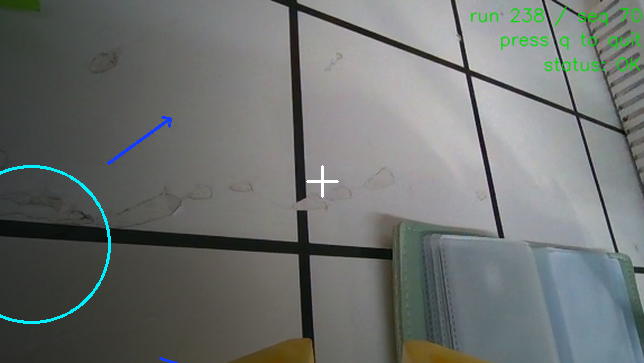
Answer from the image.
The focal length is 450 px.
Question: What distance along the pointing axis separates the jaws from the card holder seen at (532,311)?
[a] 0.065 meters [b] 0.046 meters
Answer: a

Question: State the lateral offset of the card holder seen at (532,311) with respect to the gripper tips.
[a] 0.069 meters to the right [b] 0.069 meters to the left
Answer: a

